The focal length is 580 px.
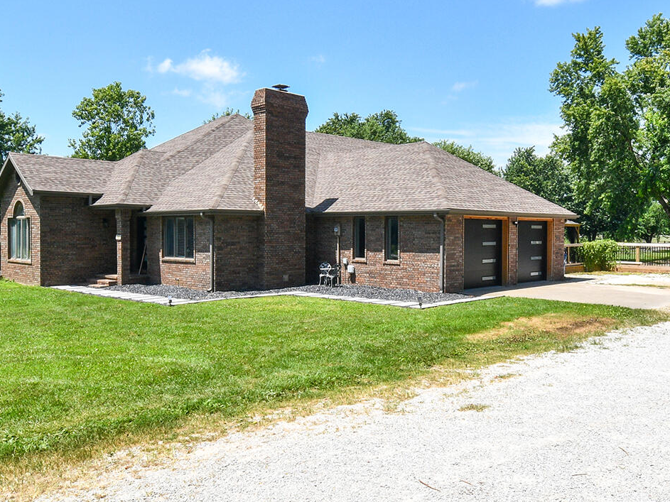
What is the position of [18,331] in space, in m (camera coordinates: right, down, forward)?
(-6.53, 1.66, 12.76)

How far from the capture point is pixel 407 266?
1873 centimetres

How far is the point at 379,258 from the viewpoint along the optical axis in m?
19.5

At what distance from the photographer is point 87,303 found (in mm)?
17381

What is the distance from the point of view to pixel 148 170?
23616 millimetres

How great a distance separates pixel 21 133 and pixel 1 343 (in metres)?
33.1

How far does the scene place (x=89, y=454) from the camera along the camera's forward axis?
19.7 ft

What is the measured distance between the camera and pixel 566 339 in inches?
448

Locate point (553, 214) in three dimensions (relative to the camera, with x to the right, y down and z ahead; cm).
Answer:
(845, -144, 2159)

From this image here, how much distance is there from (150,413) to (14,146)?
38.1 m

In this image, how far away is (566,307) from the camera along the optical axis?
1518cm

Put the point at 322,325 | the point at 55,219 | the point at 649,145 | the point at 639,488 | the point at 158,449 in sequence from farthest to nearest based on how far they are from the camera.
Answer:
the point at 649,145, the point at 55,219, the point at 322,325, the point at 158,449, the point at 639,488

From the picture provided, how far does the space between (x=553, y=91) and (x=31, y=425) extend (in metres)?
36.6

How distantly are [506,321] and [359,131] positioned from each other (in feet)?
148

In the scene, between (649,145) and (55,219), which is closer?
(55,219)

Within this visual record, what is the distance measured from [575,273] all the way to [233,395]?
22895mm

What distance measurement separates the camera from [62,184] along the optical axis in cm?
2304

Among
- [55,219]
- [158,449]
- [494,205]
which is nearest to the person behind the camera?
[158,449]

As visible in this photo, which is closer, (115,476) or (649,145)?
(115,476)

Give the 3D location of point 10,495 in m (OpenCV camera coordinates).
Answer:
(-2.67, 2.03, 5.14)

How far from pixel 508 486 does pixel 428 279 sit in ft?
43.5

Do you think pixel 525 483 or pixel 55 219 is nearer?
pixel 525 483

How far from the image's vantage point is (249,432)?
654cm
